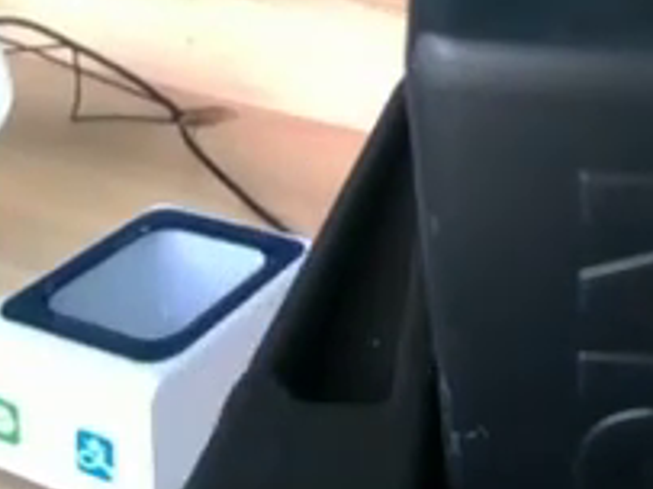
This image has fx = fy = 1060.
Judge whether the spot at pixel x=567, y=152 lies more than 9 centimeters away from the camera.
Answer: No
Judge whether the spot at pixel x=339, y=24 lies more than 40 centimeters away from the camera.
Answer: Yes
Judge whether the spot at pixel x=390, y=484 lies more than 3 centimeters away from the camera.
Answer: Yes
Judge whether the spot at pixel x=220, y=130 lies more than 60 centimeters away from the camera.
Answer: Yes
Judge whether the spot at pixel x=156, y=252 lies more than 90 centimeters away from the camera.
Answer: No
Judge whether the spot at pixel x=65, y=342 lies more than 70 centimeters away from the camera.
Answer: No
